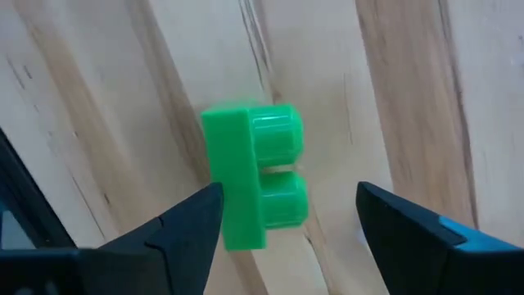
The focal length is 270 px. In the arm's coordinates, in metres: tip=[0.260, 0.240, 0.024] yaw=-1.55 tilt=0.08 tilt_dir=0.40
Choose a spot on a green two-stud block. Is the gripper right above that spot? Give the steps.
Green two-stud block: at (253, 177)
Going straight down, the gripper lands at: (291, 190)
Error right in the picture ~ -0.016 m
Error up in the picture ~ 0.006 m
Picture right, in the arm's axes = (cos(yaw), sin(yaw)) = (cos(-1.55), sin(-1.55)) = (0.021, -1.000)
Picture up, in the arm's axes = (-sin(yaw), cos(yaw)) = (1.000, 0.021)
Move = error right * picture right + error up * picture up = -0.016 * (0.021, -1.000) + 0.006 * (1.000, 0.021) = (0.006, 0.016) m
Target = tip + move = (0.260, 0.240) + (0.006, 0.016) = (0.266, 0.256) m
Length of the move = sqrt(0.006**2 + 0.016**2) = 0.017 m
Lined up (within 0.02 m)? 0.017 < 0.02, so yes
